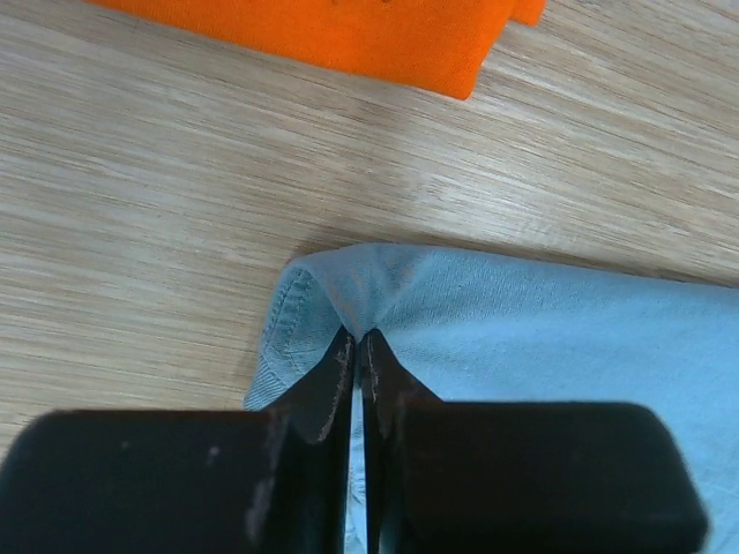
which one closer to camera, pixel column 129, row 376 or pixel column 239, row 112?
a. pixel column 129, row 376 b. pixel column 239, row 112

b. pixel column 239, row 112

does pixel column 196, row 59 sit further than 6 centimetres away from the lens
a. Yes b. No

a. Yes

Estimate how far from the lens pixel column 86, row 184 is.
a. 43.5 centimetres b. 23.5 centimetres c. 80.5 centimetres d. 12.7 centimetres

d. 12.7 centimetres

